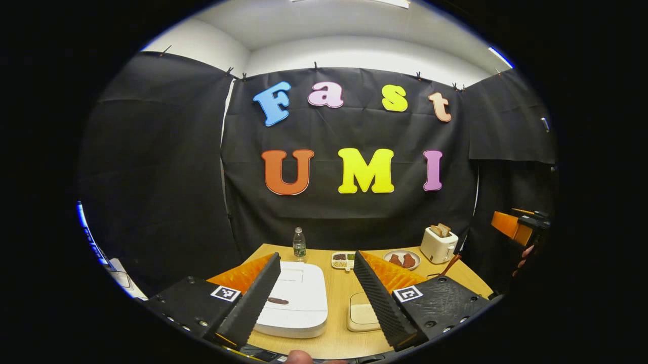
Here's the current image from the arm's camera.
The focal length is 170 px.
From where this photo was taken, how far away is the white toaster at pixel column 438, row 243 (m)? 0.560 metres
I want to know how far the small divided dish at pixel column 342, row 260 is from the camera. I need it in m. 0.701 metres
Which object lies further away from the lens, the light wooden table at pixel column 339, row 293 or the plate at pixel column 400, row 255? the plate
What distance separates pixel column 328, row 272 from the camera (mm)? 618 millimetres
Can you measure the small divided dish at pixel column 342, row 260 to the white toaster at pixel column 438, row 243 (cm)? 47.6 centimetres
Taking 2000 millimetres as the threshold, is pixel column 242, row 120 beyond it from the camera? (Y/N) N
